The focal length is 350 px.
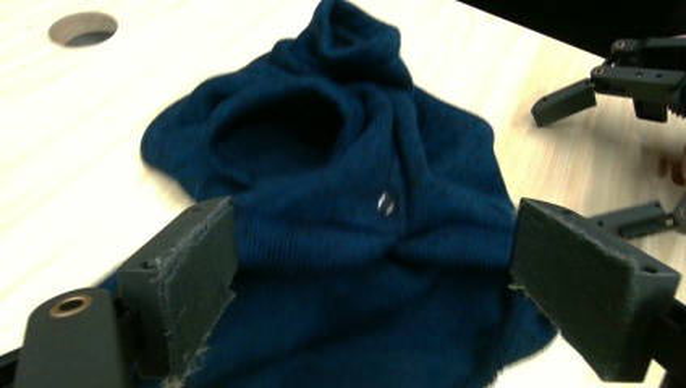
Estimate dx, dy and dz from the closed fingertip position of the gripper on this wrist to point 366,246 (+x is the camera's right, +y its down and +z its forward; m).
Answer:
(0.002, 0.019, 0.063)

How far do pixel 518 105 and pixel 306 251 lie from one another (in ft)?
0.743

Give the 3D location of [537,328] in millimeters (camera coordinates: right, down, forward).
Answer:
(97, 67, 173)

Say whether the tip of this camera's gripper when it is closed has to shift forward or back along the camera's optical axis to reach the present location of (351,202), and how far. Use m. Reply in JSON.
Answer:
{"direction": "forward", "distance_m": 0.073}

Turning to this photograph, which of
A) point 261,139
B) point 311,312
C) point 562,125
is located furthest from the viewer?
point 562,125

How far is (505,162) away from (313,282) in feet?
0.557

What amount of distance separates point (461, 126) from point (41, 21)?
337 millimetres

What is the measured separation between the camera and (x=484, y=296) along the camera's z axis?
17.7cm

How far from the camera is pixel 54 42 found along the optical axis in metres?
0.271

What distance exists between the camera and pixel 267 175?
20.7cm

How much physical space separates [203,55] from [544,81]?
0.293 metres

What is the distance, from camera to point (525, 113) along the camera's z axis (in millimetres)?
285

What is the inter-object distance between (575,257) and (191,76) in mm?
273

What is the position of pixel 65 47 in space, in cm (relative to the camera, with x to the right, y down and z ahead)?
(-21.4, -11.3, 26.8)

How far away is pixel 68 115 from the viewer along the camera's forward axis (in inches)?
9.19

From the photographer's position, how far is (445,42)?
0.325 meters

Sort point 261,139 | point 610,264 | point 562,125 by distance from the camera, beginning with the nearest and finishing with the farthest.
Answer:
point 610,264 < point 261,139 < point 562,125

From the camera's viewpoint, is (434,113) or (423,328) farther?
(434,113)

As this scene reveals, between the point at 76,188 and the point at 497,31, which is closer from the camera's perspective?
the point at 76,188

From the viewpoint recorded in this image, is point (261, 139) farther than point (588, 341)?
Yes

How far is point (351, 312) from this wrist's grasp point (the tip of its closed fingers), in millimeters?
76

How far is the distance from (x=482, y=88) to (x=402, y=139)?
133 mm

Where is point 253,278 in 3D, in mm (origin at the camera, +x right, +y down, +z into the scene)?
(-45, 42, 175)

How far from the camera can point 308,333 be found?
165 mm

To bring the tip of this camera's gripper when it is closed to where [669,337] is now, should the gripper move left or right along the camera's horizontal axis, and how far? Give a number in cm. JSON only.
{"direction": "right", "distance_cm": 4.8}

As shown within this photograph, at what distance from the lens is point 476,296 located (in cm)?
17.7

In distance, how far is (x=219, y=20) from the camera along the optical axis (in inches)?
12.06
